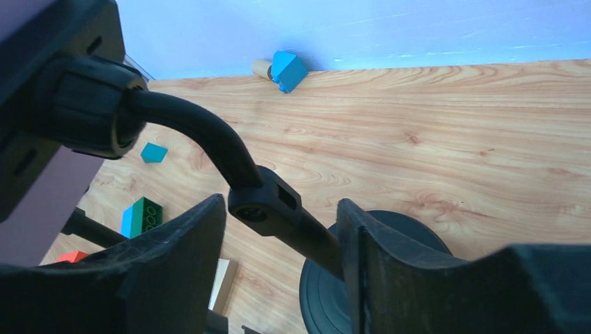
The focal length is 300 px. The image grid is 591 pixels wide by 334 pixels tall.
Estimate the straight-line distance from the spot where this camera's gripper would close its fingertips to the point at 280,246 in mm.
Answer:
136

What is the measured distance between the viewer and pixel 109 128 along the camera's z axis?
72mm

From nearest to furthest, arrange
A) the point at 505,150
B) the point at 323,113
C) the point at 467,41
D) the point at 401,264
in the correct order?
the point at 401,264
the point at 505,150
the point at 467,41
the point at 323,113

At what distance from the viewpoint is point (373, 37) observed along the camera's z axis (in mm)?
320

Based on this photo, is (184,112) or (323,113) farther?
(323,113)

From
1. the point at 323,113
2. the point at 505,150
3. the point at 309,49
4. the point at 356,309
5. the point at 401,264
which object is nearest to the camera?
the point at 401,264

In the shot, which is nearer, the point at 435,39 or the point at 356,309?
the point at 356,309

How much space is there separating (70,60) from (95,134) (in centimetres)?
2.0

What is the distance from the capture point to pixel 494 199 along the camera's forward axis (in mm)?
203

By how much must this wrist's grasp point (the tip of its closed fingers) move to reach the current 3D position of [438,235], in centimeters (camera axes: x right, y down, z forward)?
(10.9, 3.1, 6.0)

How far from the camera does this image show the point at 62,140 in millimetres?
73

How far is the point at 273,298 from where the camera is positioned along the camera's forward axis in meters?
0.247

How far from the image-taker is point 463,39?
0.888 feet

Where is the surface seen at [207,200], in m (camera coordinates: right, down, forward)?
(-0.038, 0.015, 0.133)

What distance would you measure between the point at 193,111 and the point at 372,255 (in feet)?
0.204

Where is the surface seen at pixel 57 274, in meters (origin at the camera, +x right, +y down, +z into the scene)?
(-0.037, 0.017, 0.047)

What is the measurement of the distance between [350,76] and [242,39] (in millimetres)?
184

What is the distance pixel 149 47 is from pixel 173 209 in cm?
40.5

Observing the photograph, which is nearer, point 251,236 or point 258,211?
point 258,211

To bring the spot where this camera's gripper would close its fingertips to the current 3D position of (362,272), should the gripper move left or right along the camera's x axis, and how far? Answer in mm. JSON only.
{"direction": "right", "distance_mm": 28}

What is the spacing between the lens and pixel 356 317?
104 mm

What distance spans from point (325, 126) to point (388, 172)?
0.098 m

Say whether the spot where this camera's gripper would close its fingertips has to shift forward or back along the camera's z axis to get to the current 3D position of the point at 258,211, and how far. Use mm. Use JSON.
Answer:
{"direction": "back", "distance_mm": 41}

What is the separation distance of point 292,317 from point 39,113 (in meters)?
0.216

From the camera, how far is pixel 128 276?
66 mm

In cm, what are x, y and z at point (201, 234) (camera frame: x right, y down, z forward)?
(-3.5, 2.6, 11.3)

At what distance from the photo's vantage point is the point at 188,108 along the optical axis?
0.264 feet
